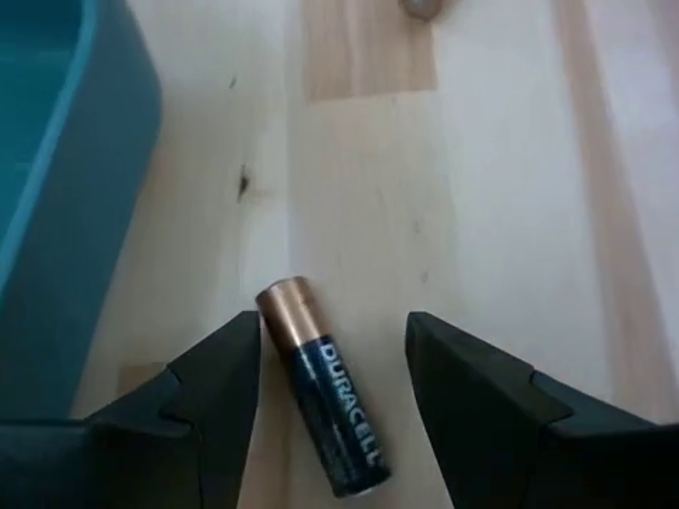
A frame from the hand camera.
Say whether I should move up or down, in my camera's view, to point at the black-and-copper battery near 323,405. Down.
